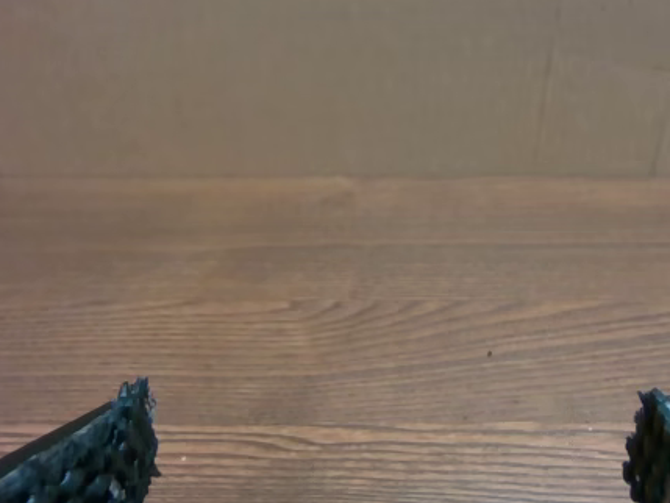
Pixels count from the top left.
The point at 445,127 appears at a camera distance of 0.580 m.
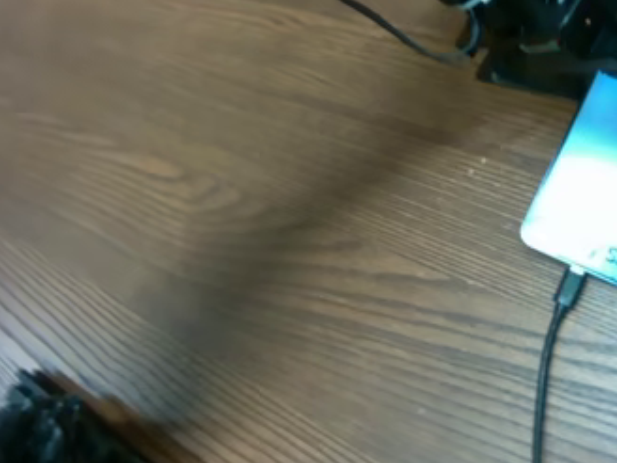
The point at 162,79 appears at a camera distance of 0.574 m.
